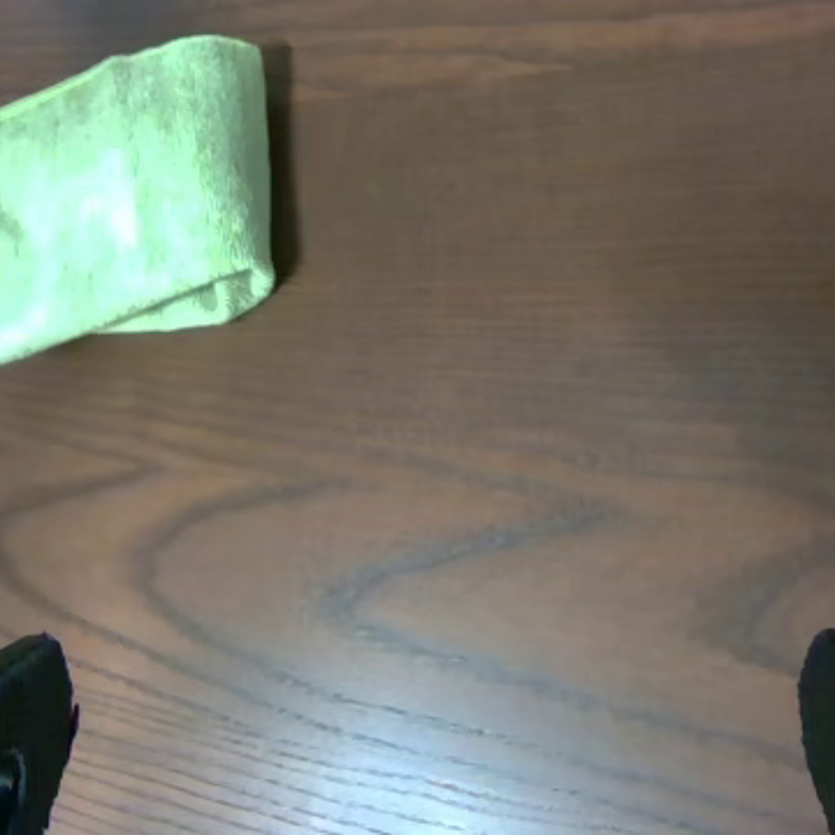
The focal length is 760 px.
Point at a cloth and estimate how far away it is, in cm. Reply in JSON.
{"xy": [119, 200], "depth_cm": 32.4}
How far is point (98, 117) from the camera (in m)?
0.33
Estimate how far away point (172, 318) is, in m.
0.34
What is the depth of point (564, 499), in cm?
26.9
